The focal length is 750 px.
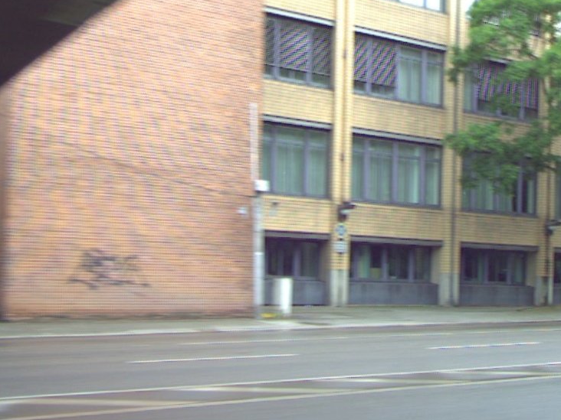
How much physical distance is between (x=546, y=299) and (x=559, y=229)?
23.3ft

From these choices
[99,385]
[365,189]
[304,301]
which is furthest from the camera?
[365,189]

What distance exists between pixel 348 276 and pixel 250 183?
9.39 meters

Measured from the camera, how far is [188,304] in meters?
22.1

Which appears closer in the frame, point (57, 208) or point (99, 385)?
point (99, 385)

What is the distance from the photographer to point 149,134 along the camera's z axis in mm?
21803

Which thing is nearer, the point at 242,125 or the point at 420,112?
the point at 242,125

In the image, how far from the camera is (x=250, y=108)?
76.2 ft

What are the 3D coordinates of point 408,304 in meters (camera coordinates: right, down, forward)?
(4.87, 3.47, 28.42)

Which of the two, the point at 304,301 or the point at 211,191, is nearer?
the point at 211,191

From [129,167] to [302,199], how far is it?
9.82 m

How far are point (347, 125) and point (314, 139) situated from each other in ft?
4.89

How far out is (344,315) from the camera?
2320cm

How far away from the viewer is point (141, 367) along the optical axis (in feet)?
33.4

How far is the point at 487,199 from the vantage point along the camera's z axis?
3544 cm

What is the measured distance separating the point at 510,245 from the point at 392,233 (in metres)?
8.03

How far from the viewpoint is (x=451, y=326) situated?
18.8 metres

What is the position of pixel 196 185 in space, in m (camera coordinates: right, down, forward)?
(-2.49, -0.68, 22.45)

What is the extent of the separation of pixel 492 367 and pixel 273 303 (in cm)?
1347

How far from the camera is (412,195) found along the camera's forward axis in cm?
3325

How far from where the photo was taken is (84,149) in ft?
68.4

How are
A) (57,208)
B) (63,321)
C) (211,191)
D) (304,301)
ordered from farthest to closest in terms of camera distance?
(304,301)
(211,191)
(57,208)
(63,321)

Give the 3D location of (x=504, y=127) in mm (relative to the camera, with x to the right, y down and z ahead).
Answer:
(8520, -2988, 29037)
